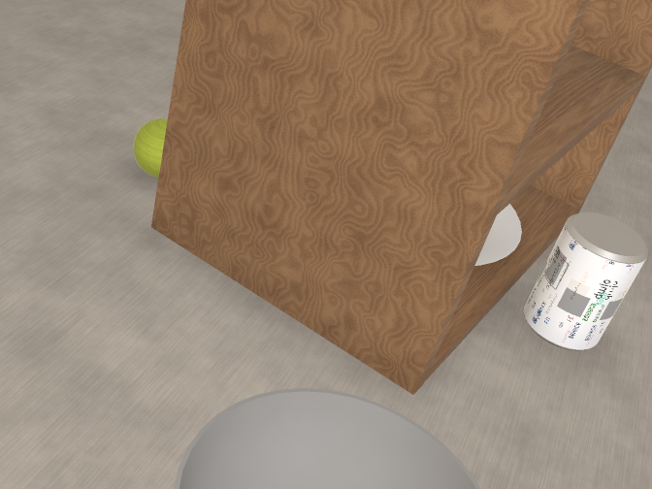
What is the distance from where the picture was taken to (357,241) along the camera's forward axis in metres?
0.653

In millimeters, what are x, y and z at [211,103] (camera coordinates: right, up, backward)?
(-94, 116, -682)

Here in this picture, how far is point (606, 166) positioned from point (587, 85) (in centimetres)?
35.1

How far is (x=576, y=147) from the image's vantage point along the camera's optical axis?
3.136 feet

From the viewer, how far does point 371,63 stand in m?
0.589

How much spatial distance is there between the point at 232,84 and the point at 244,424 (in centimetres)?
27.2

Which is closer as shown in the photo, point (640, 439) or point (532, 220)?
point (640, 439)

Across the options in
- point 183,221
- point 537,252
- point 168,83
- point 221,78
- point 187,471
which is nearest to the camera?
point 187,471

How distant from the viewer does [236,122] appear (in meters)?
0.675

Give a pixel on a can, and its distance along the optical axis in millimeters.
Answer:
(584, 280), 738 millimeters

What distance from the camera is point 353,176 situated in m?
0.633

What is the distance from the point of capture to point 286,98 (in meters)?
0.639

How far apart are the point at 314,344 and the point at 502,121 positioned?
0.253 meters

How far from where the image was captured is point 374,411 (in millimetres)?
570

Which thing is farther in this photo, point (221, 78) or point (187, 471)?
point (221, 78)

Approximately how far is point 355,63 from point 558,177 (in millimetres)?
460

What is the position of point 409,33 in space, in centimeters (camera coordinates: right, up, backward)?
(5.6, 14.2, -56.5)

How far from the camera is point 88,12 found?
3.778ft
